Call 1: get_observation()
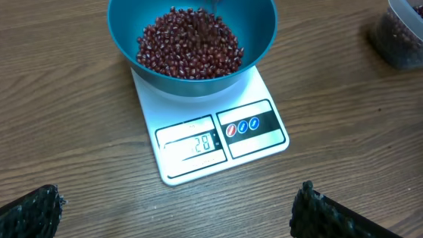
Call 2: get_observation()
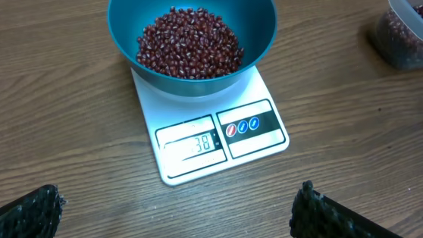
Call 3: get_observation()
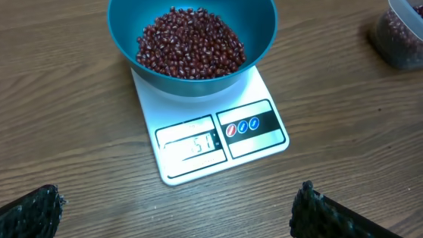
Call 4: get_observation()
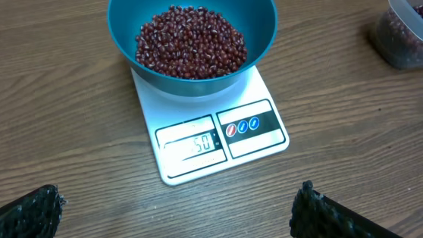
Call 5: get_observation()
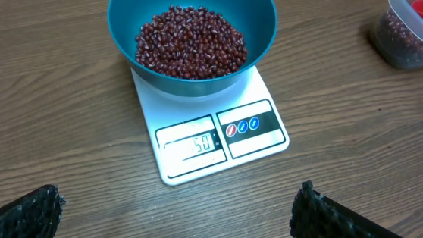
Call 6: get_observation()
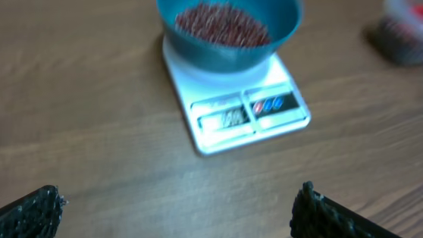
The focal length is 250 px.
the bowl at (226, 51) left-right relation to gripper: Right
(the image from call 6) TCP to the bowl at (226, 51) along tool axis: 171 mm
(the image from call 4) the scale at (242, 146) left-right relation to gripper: Right
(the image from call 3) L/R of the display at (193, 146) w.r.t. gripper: Right
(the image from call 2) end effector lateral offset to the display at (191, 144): Right by 12 mm
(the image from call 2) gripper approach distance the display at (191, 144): 159 mm
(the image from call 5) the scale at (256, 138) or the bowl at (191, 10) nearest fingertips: The scale
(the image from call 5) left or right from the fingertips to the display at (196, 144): Right
